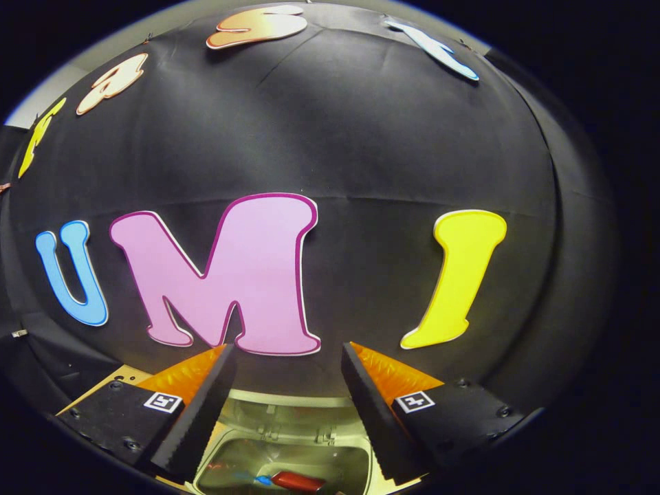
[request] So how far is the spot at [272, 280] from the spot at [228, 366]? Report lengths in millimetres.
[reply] 186 millimetres.
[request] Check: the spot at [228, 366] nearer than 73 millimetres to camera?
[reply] No.
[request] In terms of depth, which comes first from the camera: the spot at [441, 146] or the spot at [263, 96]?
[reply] The spot at [263, 96].
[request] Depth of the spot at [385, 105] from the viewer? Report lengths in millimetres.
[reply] 237 millimetres.
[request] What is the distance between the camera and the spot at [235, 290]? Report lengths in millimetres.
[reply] 289 millimetres.
